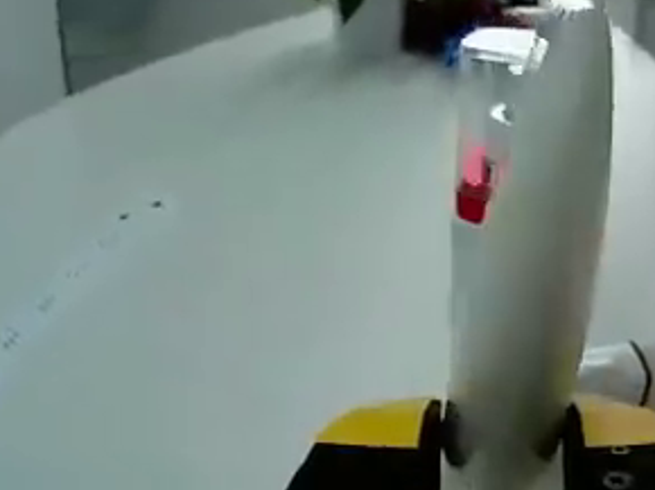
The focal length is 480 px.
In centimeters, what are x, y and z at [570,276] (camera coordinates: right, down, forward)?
(3.9, 0.6, 7.0)

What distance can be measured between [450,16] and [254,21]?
1774 mm

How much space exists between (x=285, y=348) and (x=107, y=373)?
11.0cm

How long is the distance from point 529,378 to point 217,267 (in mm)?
273

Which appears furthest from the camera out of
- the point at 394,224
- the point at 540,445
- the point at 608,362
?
the point at 394,224

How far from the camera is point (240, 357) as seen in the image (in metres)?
0.26

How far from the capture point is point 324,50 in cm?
93.6

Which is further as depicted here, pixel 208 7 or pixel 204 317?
pixel 208 7

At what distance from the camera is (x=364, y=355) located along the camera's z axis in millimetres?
247

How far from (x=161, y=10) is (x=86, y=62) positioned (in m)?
0.75

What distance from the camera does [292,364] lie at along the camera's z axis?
0.814ft

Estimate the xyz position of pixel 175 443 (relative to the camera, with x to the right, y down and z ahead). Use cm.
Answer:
(-8.0, 9.4, 21.1)

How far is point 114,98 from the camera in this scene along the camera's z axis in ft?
2.59

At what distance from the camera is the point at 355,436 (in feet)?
0.33

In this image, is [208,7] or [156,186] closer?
[156,186]

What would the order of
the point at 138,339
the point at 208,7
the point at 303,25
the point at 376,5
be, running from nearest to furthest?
1. the point at 138,339
2. the point at 376,5
3. the point at 303,25
4. the point at 208,7

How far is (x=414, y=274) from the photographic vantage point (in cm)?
30.0

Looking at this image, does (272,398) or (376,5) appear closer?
(272,398)

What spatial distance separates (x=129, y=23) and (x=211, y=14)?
0.62 meters

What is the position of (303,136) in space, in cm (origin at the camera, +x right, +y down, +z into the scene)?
(-2.9, -11.6, 51.9)

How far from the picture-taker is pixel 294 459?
0.653 ft

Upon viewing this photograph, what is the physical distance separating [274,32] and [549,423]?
1.32 metres

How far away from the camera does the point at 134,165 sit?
50.1cm
